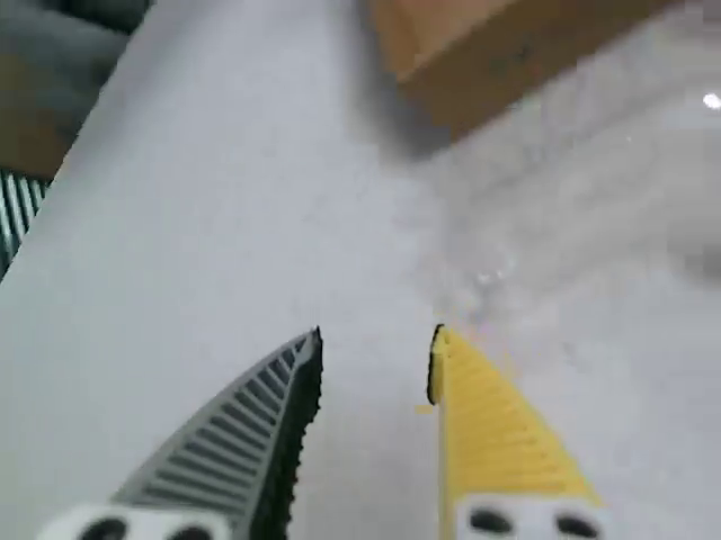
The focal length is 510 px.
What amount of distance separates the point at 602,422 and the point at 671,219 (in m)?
0.07

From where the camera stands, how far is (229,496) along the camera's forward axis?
82 mm

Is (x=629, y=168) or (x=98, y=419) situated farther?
(x=98, y=419)

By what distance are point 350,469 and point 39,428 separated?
30.9cm

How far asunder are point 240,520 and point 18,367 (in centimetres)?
47.3

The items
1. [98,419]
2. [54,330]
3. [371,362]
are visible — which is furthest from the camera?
[54,330]

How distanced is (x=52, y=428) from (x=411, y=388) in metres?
0.32

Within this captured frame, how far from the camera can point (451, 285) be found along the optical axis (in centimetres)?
21.8

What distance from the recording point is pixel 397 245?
0.24 m

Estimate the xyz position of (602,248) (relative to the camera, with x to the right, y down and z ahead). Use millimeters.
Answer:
(88, -9, 186)

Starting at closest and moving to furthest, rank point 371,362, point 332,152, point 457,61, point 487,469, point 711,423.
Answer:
1. point 487,469
2. point 711,423
3. point 457,61
4. point 371,362
5. point 332,152

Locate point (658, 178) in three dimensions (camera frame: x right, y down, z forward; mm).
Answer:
(105, -33, 181)

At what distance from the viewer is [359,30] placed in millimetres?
290

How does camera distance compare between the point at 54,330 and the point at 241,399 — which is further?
the point at 54,330

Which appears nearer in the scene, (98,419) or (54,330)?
(98,419)

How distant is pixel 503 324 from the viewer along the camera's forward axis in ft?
0.66

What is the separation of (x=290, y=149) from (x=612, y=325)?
0.656 ft

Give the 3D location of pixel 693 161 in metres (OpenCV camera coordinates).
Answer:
(0.115, -0.038, 0.176)

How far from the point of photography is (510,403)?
10.7 centimetres

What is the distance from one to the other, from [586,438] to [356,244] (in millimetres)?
132

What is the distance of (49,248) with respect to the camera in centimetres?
47.0

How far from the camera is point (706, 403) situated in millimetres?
158

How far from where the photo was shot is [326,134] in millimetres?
285
